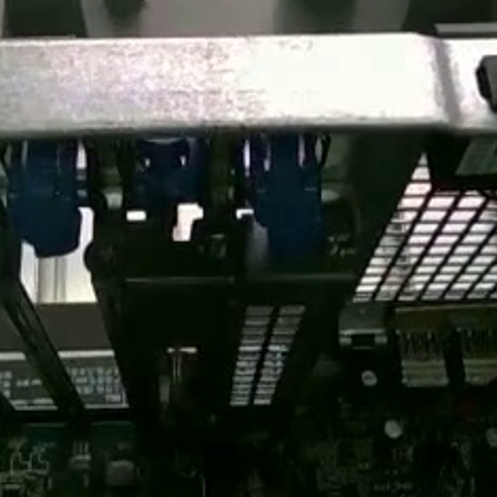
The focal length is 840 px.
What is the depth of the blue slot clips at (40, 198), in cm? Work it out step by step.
Actual size ≈ 1.2 cm
Edge pixels: (7, 200), (80, 196)
Apparent size = √((80 − 7)² + (200 − 196)²) = 73 px
Distance from the camera = focal length × actual size / apparent size = 840 × 1.2 / 73 = 13.8 cm
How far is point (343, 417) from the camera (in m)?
0.246
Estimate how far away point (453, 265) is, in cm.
19.9
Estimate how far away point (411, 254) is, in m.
0.193
